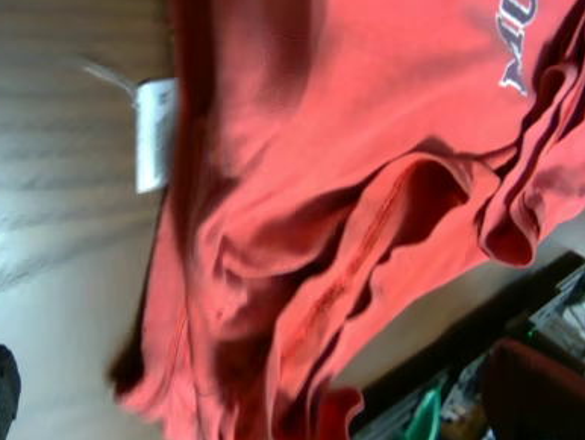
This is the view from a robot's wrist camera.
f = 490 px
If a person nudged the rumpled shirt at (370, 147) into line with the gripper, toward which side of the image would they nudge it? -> left
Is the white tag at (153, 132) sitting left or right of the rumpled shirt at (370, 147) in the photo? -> left
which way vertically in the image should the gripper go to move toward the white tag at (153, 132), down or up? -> up
